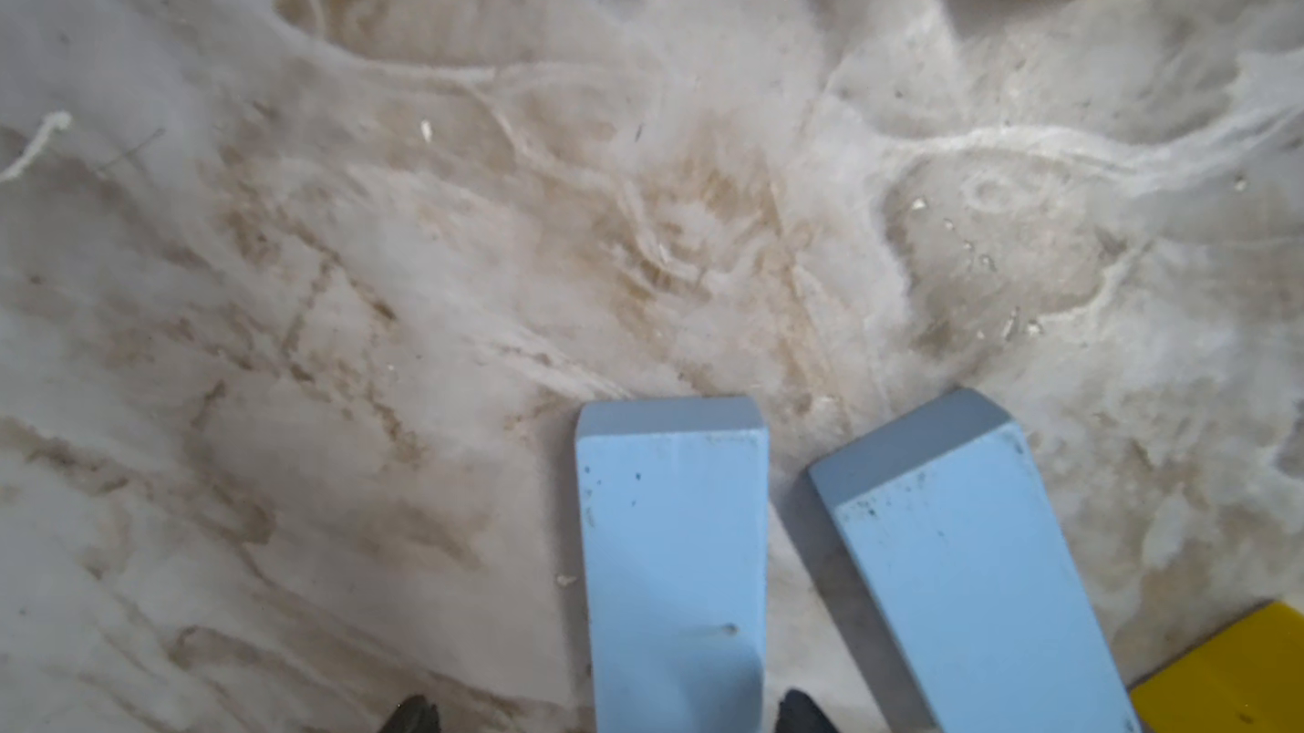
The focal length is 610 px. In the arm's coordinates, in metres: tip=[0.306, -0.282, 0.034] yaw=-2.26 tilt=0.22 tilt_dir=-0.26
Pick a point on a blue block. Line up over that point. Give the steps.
Blue block: at (672, 585)
Going straight down, the gripper lands at: (615, 676)
Error right in the picture ≈ 0.009 m
Error up in the picture ≈ 0.018 m
Picture right, in the arm's axes = (cos(yaw), sin(yaw)) = (cos(-2.26), sin(-2.26)) = (-0.636, -0.772)
Picture up, in the arm's axes = (-sin(yaw), cos(yaw)) = (0.772, -0.636)
Move = error right × picture right + error up × picture up = 0.009 × (-0.636, -0.772) + 0.018 × (0.772, -0.636) = (0.008, -0.018) m
New position = tip + move = (0.306, -0.282) + (0.008, -0.018) = (0.314, -0.300) m
Length of the move = √(0.008² + (-0.018)²) = 0.01970 m
Lined up already (within 0.02 m)? 0.01970 < 0.02, so yes
